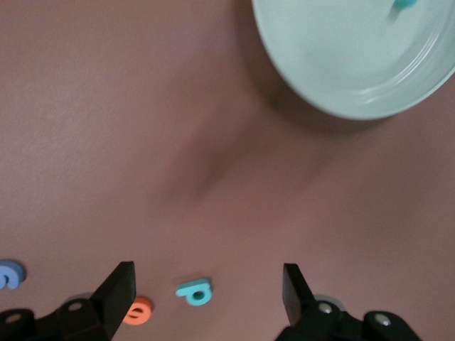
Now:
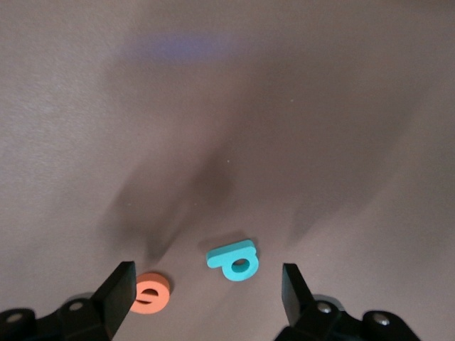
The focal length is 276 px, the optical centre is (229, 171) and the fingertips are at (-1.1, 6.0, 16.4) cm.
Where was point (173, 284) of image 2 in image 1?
[153, 305]
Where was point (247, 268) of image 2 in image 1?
[203, 297]
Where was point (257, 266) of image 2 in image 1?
[210, 296]
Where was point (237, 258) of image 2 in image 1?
[197, 290]
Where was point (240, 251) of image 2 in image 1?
[199, 286]
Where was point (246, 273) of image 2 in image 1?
[202, 301]
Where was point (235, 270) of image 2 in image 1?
[195, 298]
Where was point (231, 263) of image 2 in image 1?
[192, 293]
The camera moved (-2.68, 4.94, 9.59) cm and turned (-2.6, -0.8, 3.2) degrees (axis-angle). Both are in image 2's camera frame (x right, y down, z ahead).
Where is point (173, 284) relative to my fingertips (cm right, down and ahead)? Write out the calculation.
Same point in image 1: (153, 305)
Lens distortion: small
With the camera's turn undone = (153, 305) rotated by (2.6, 0.8, -3.2) degrees = (166, 293)
Disparity in y = 293 - 284 = 9 px, too small to triangulate
Estimated depth: about 18.0 cm
Right of the camera = (x - centre x) * depth / focal length = (173 - 229) * 18.0 / 276 = -3.7 cm
Down from the camera = (y - centre y) * depth / focal length = (284 - 171) * 18.0 / 276 = 7.4 cm
From the fingertips = (right, down, depth) - fingertips = (-3.7, 7.4, 18.0) - (-1.1, 6.0, 16.4) = (-2.6, 1.4, 1.6) cm
Between the fingers? maybe
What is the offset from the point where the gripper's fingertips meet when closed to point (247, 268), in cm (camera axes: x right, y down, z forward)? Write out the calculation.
Same point in image 1: (203, 297)
Lens distortion: small
With the camera's turn undone = (203, 297) rotated by (2.6, 0.8, -3.2) degrees = (214, 283)
Disparity in x = 214 - 247 = -33 px
Pixels from centre = 214 - 229 = -15 px
Depth = (focal length * move right - pixels from centre * move ahead) / disparity = (276 * (-2.68) - (-15) * 9.59) / (-33) = (-739.68 - (-143.85)) / (-33) = -595.83 / (-33) = 18.1 cm
Right of the camera = (x - centre x) * depth / focal length = (247 - 229) * 18.1 / 276 = 1.2 cm
Down from the camera = (y - centre y) * depth / focal length = (268 - 171) * 18.1 / 276 = 6.4 cm
From the fingertips = (right, down, depth) - fingertips = (1.2, 6.4, 18.1) - (-1.1, 6.0, 16.4) = (2.3, 0.4, 1.7) cm
Between the fingers? no
